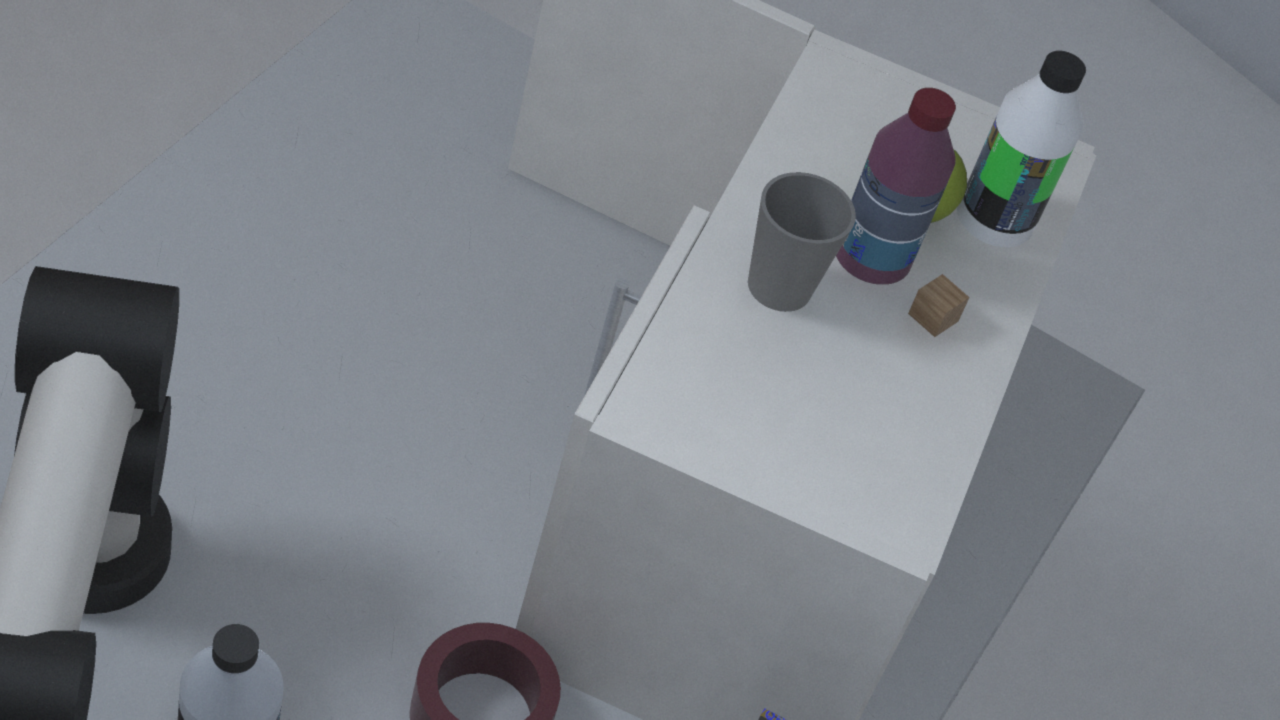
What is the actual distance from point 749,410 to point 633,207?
51.4cm

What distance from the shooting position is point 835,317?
5.097ft

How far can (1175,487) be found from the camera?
2943 mm

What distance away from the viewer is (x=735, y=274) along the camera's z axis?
1.562 metres

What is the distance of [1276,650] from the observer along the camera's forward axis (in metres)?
2.797

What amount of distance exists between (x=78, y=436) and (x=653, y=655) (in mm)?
444

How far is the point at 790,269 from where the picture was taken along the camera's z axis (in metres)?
1.505

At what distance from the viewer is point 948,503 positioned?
1.464m

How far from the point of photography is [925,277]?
5.238ft

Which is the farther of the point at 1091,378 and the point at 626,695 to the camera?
the point at 1091,378

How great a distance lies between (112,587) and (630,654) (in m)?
0.383

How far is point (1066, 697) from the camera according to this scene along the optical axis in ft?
8.814

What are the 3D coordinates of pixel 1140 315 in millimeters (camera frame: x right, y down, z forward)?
(722, -64, 3142)

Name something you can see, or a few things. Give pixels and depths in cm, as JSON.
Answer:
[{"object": "cup", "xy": [791, 257], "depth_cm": 149.5}, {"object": "bottle", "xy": [900, 190], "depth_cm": 151.1}]

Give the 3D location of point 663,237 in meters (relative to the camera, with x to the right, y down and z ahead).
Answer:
(0.021, -0.111, 1.969)

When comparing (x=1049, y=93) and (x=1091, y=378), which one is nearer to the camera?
(x=1049, y=93)

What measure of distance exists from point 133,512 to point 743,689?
45.4cm

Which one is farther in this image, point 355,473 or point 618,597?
point 355,473
